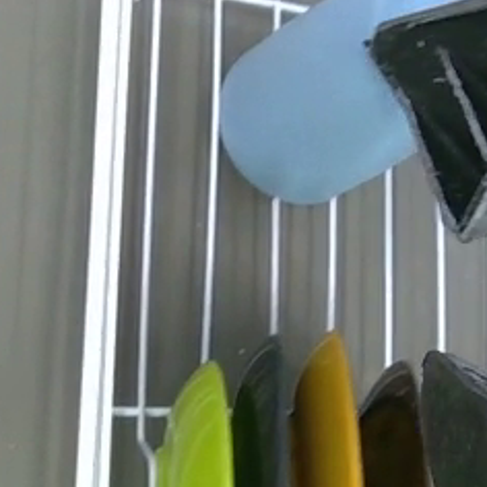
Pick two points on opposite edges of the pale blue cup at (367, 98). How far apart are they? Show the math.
True size ≈ 6.7 cm
Edges: (312, 9), (404, 158)
Apparent size = √((404 - 312)² + (158 - 9)²) = 175 px
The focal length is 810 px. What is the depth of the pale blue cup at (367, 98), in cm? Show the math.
Distance = focal length × true size / apparent size = 810 × 6.7 / 175 = 31.0 cm
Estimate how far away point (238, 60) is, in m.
0.366
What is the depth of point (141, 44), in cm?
37.9
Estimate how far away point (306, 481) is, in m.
0.248
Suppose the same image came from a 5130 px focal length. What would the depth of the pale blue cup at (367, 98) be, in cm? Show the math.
Distance = focal length × true size / apparent size = 5130 × 6.7 / 175 = 196.4 cm
